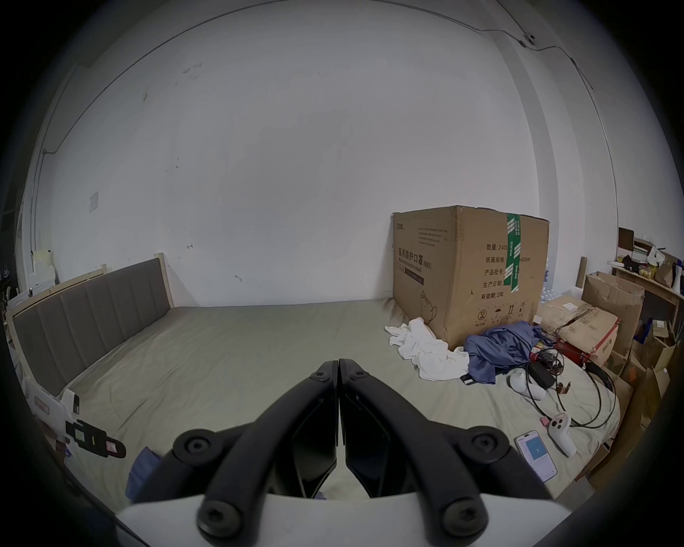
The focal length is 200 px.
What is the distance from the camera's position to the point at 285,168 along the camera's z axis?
99.3 cm

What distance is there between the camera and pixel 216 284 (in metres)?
1.113

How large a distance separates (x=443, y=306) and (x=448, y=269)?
13.0cm

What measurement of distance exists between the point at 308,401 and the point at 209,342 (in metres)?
0.884

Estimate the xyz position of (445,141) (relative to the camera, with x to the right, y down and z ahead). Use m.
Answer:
(0.653, -0.836, 0.991)

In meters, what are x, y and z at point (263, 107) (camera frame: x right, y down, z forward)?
(-0.473, -0.999, 0.878)

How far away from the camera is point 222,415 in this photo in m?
0.378

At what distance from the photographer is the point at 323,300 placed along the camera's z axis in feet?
3.902

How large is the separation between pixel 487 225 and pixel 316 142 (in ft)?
3.098

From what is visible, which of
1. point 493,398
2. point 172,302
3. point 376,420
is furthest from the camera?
point 172,302

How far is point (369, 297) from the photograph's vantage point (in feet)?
3.949

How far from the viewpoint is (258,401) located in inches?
17.63

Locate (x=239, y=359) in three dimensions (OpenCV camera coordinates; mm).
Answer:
(-366, 304, 620)

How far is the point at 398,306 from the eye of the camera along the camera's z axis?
1055mm

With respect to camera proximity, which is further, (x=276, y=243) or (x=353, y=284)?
(x=353, y=284)

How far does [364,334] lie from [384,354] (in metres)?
0.149

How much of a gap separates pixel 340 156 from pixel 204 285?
113.8 cm

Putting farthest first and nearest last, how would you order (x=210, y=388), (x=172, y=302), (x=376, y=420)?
(x=172, y=302) > (x=210, y=388) > (x=376, y=420)

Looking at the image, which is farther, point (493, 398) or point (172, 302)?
point (172, 302)

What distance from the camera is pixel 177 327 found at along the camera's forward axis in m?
0.809

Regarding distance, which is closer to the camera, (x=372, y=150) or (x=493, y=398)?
(x=493, y=398)

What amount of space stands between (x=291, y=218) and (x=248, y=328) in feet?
2.010

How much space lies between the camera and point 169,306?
105.0cm
